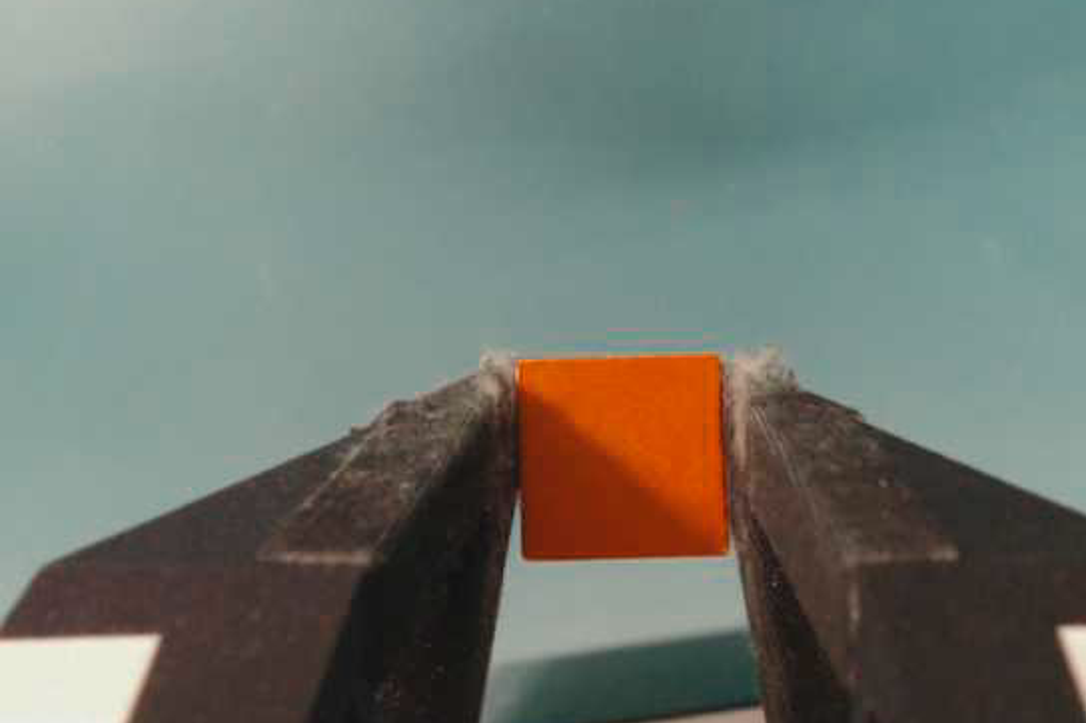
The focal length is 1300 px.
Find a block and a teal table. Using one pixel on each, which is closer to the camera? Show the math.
Block: at (621, 454), depth: about 15.4 cm
Teal table: at (899, 108), depth: about 32.4 cm
Comparison: 15.4 < 32.4
Answer: block
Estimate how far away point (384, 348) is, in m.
0.327
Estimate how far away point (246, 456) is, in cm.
32.7
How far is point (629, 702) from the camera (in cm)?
31.8
